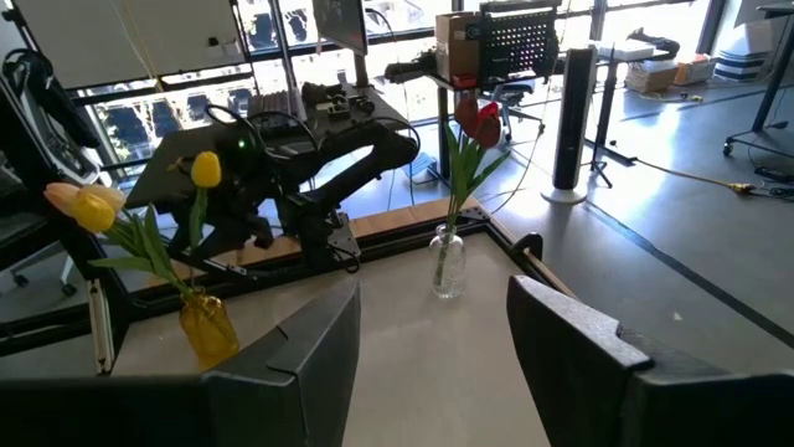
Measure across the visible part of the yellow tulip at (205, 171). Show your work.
Real span ≈ 4.8 cm
Opposite edges: (205, 152), (205, 186)
Apparent span = 186 - 152 = 34 px
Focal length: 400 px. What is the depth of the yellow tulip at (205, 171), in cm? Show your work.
Distance from the camera = focal length · real span / apparent span = 400 · 4.8 / 34 = 56.5 cm
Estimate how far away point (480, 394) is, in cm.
55.1
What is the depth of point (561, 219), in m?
2.475
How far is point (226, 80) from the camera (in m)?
3.072
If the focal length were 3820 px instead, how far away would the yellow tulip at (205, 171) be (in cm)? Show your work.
Distance from the camera = focal length · real span / apparent span = 3820 · 4.8 / 34 = 539.3 cm
